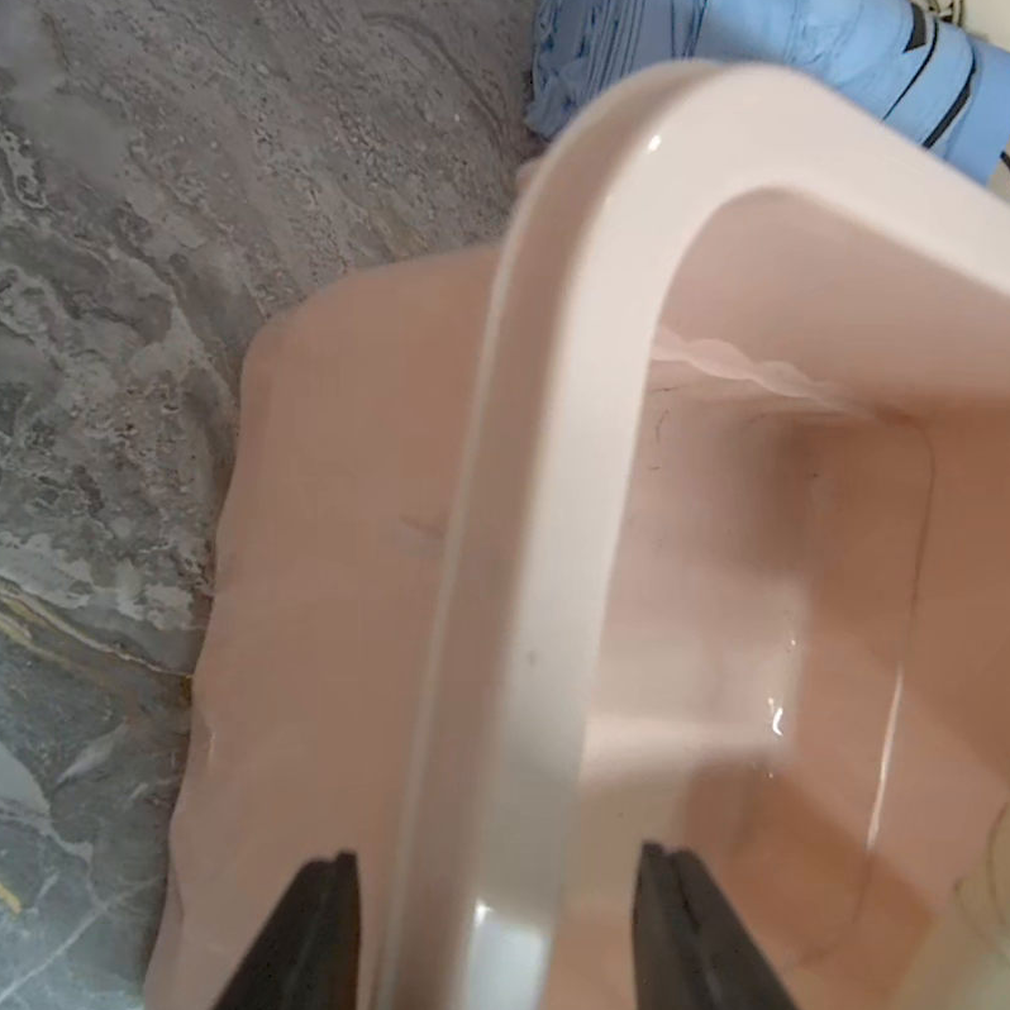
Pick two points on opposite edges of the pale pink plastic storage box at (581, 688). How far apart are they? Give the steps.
True span ≈ 12.2 cm
Opposite edges: (363, 979), (964, 181)
Span in pixels = √((964 − 363)² + (979 − 181)²) = 999 px
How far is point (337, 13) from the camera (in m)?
0.207
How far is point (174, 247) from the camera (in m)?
0.191
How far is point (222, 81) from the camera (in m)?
0.193
